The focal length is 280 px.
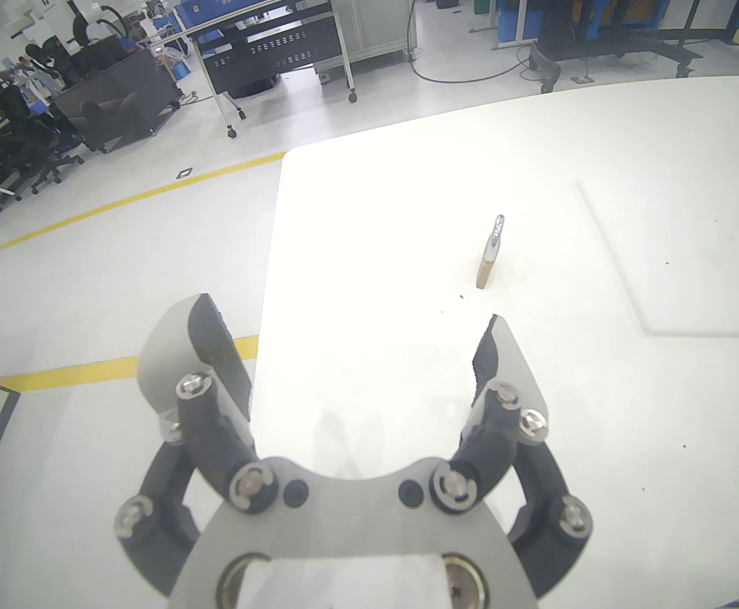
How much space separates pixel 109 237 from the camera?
193.0 centimetres

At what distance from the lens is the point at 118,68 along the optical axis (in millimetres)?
2468

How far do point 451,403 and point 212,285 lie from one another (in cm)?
145.8

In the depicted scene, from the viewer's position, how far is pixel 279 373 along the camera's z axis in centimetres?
26.9

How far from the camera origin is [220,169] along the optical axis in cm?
213.6

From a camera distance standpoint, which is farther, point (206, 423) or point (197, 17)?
point (197, 17)

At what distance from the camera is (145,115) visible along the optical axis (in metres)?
2.845

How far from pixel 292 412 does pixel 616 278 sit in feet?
1.049

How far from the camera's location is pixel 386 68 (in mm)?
2643

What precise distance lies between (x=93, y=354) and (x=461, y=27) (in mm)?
4601

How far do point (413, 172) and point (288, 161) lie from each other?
233 millimetres

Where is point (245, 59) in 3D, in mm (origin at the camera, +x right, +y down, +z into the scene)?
(-904, -1979, 2105)

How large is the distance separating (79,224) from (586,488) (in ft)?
10.803

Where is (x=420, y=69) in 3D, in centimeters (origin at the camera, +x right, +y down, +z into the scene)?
(58.2, -220.6, 248.6)

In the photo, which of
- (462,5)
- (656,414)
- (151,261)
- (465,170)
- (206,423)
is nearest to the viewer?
(206,423)

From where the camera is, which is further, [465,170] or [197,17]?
[197,17]

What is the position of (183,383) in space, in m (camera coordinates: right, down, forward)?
(-0.052, 0.024, 0.081)

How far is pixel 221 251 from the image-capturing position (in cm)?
155.8

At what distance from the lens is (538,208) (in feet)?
0.995

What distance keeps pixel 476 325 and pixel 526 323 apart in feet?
0.139

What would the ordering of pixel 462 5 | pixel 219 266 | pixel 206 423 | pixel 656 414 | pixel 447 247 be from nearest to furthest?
pixel 206 423, pixel 656 414, pixel 447 247, pixel 219 266, pixel 462 5

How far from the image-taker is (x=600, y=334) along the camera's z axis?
0.726 feet
